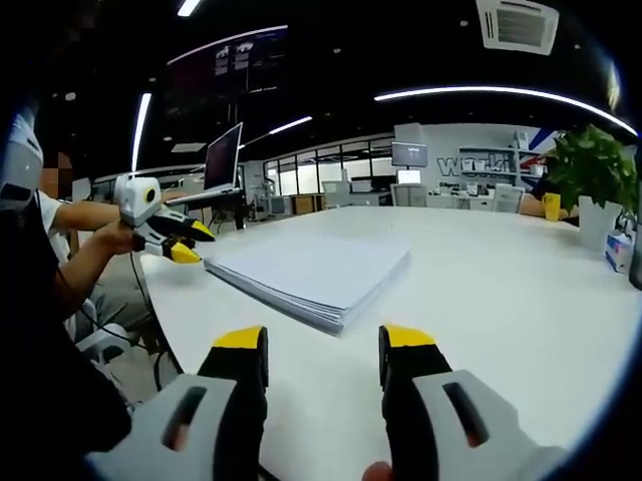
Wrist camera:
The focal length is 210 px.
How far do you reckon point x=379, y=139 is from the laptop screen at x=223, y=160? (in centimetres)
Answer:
529.6
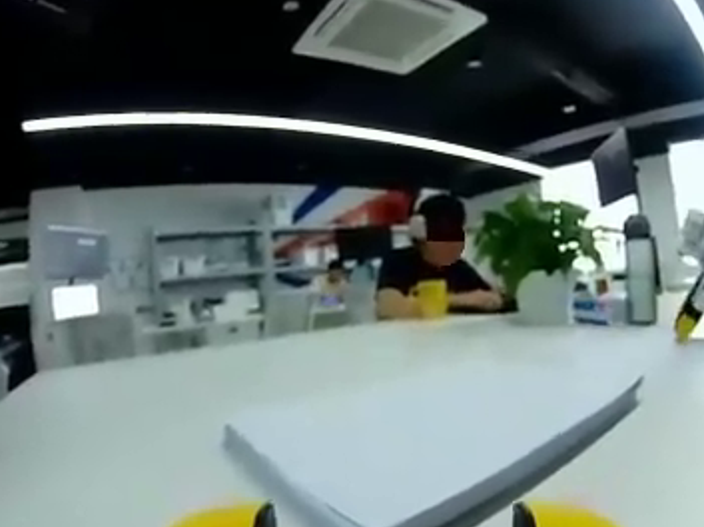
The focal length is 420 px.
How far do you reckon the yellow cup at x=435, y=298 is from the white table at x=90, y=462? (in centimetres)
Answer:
118.5
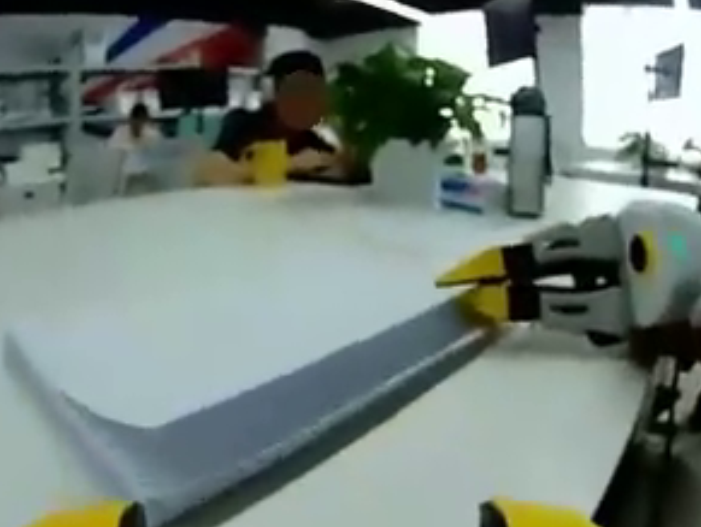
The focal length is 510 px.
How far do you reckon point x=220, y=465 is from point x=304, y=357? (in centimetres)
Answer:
10.7
